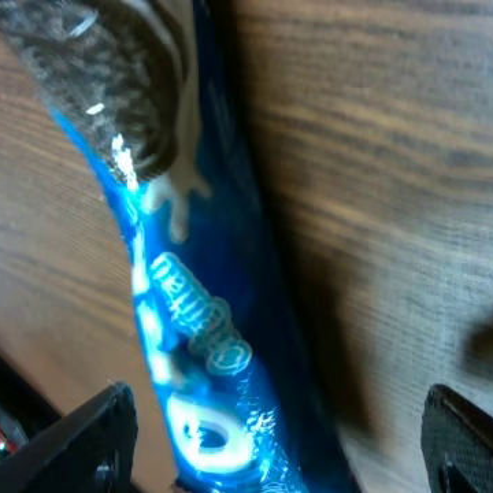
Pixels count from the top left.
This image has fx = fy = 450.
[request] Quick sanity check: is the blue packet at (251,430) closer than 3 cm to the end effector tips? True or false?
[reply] True.
